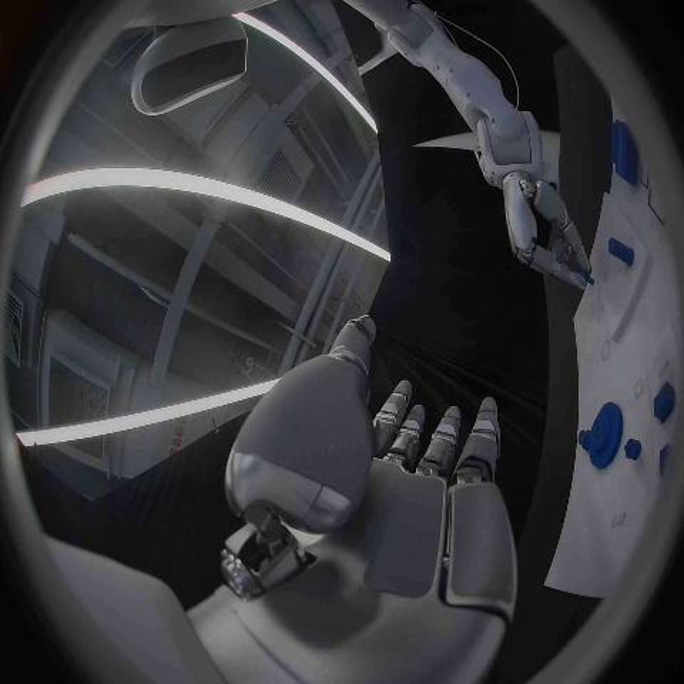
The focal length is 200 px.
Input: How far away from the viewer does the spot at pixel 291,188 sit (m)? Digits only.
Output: 2.11
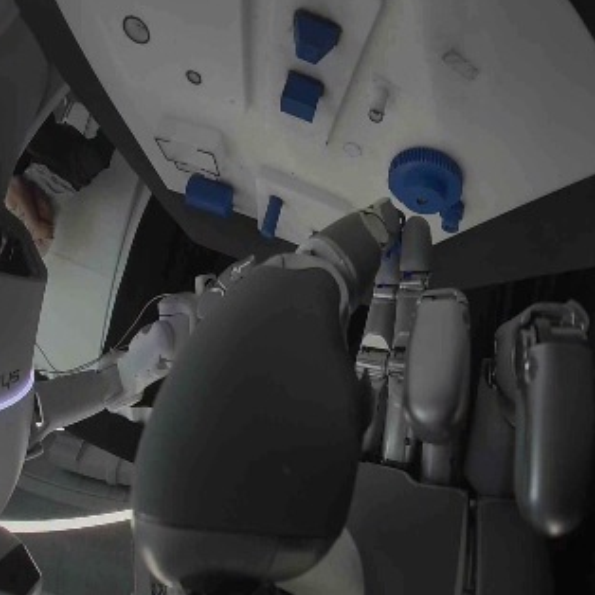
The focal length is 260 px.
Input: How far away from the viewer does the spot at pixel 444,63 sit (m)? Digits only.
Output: 0.10
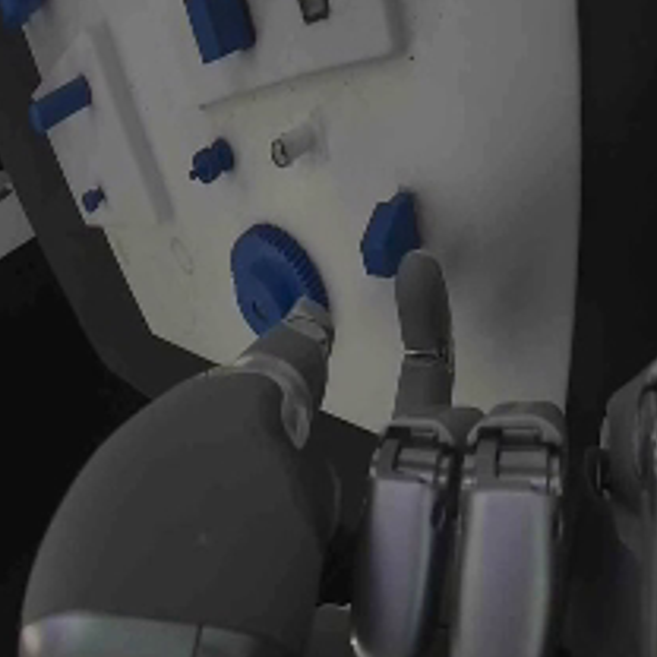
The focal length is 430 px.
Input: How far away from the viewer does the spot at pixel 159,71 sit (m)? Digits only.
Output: 0.19
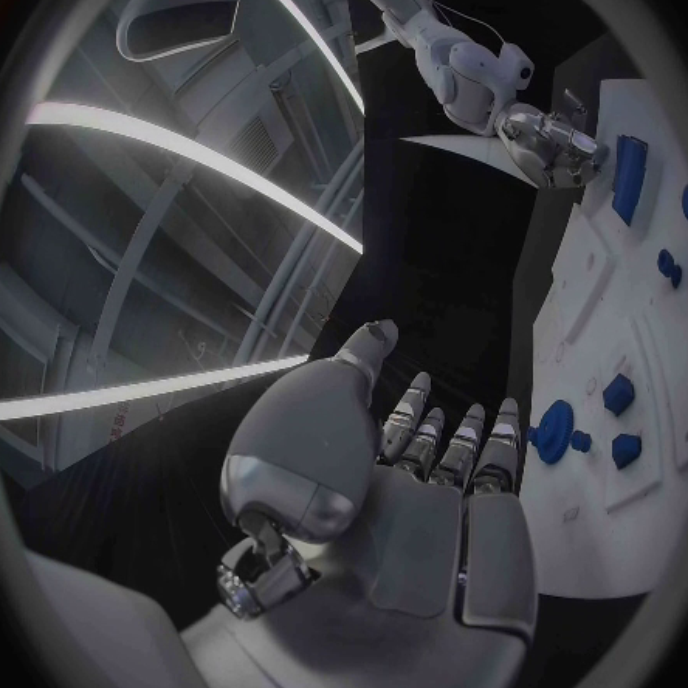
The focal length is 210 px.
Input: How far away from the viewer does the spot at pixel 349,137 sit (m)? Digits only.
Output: 2.70
